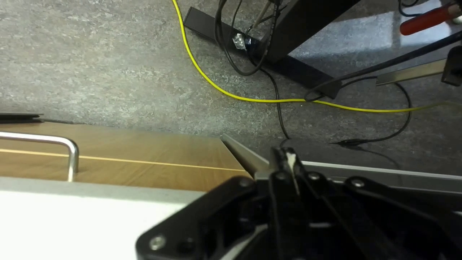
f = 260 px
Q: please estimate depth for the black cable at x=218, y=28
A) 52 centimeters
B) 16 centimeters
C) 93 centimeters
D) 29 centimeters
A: C
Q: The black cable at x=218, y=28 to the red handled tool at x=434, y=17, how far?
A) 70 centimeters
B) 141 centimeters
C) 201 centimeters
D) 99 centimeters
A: A
